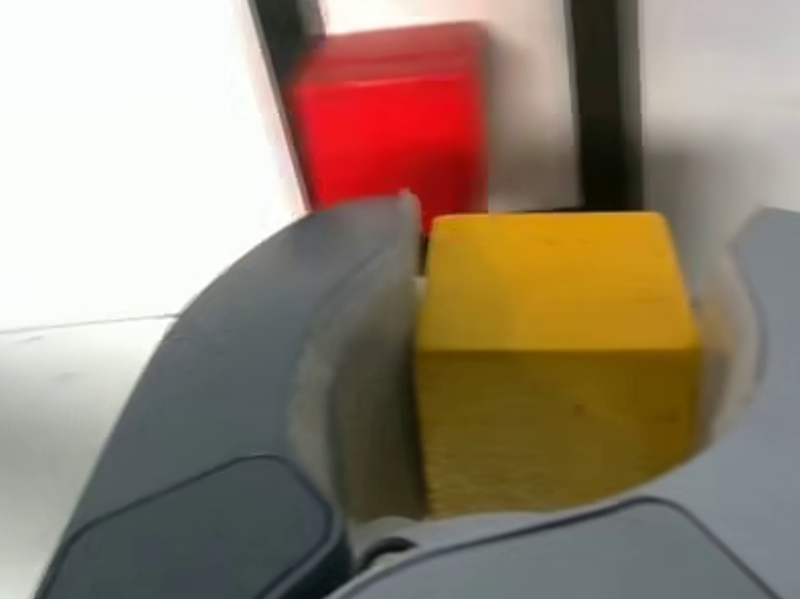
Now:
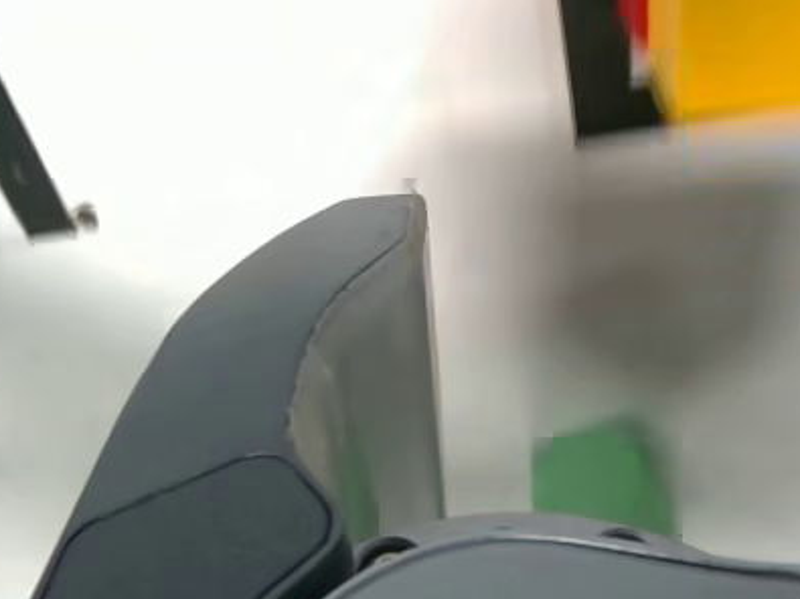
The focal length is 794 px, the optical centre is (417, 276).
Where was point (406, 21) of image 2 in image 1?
[154, 172]
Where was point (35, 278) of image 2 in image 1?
out of view
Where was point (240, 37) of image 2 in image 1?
[0, 180]
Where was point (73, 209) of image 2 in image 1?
out of view
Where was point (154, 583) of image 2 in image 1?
on the gripper
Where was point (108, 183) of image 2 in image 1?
out of view
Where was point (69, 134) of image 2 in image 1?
out of view
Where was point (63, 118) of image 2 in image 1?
out of view
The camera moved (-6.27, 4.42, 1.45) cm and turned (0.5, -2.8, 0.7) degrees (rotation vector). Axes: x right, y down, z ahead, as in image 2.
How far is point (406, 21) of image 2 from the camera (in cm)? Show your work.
In image 1: (154, 172)
Lens distortion: small
Without the rotation = (154, 172) rotated by (-0.5, 2.8, -0.7) degrees = (195, 183)
Disparity in x = 195 - 406 = -211 px
Pixels from centre = 195 - 417 = -222 px
Depth = (focal length * move right - pixels from centre * move ahead) / disparity = (794 * (-6.27) - (-222) * 1.45) / (-211) = (-4978.38 - (-321.9)) / (-211) = -4656.48 / (-211) = 22.1 cm
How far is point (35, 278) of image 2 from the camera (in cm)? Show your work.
In image 1: out of view, so can't triangulate
Depth: about 28.3 cm
